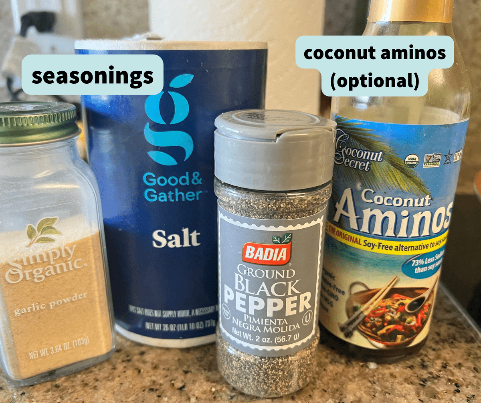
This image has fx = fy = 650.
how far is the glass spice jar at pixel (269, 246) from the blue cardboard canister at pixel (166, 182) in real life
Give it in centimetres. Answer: 5.3
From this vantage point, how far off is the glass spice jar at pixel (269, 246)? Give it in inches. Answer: 9.7
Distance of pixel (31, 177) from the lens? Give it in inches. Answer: 10.2
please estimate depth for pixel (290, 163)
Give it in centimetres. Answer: 23.5
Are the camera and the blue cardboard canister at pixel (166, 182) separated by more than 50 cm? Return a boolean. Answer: False
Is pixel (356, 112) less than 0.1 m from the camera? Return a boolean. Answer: False
